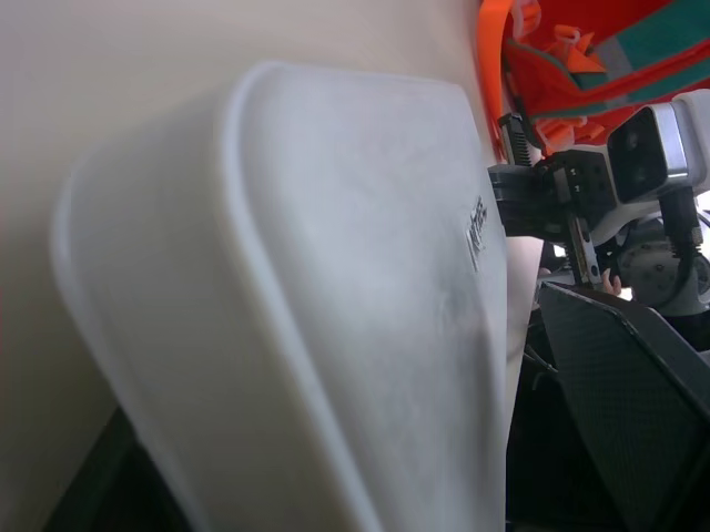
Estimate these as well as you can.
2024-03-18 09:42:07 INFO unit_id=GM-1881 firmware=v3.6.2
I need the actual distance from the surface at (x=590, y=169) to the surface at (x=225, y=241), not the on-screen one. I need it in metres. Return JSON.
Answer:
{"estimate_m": 0.249}
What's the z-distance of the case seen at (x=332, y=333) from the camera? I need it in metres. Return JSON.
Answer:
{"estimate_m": 0.067}
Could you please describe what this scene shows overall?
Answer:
A whitish, rounded plastic-looking object fills much of the view, seen very close up against a pale surface. To the right are parts of robotic equipment and a dark, textured panel. In the upper right corner there is a bright orange-red and green fabric item with straps or buckles.
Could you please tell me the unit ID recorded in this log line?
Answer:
GM-1881
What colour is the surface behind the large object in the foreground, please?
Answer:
A pale off-white or beige
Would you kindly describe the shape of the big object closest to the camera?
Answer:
It is a boxy form with rounded corners and smooth edges.
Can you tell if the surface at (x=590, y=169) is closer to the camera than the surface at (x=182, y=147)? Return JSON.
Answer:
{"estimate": false}
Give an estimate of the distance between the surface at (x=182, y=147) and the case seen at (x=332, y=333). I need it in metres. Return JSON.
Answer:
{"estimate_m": 0.035}
